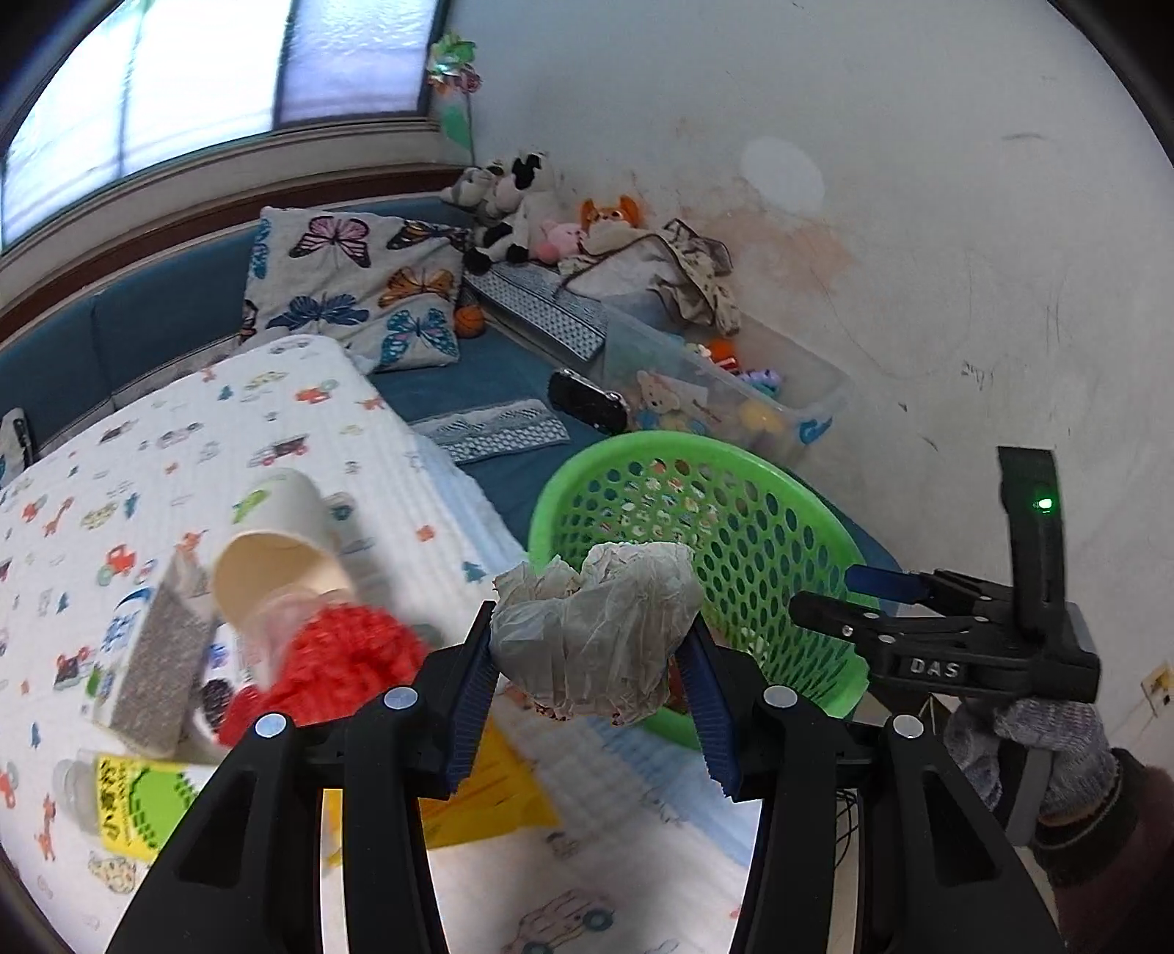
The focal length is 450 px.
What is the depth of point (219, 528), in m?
0.243
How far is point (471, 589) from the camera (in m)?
0.253
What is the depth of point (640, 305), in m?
0.841
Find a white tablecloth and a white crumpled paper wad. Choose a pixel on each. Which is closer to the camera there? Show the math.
White tablecloth: pixel (219, 434), depth ~ 30.7 cm
White crumpled paper wad: pixel (594, 630), depth ~ 10.1 cm
Depths: 10.1 < 30.7
Closer: white crumpled paper wad
